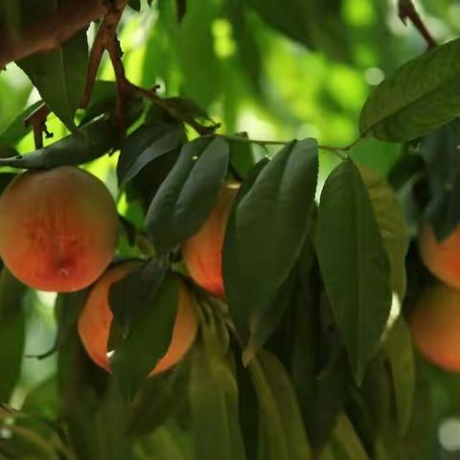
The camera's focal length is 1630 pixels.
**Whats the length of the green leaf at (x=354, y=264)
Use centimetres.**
around 11.2 centimeters

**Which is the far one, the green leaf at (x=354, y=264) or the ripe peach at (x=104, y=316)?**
The ripe peach, it's more distant.

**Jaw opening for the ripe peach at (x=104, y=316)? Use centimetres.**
I'd estimate 6.8 centimeters.

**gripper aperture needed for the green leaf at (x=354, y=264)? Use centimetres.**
The green leaf at (x=354, y=264): about 3.4 centimeters.

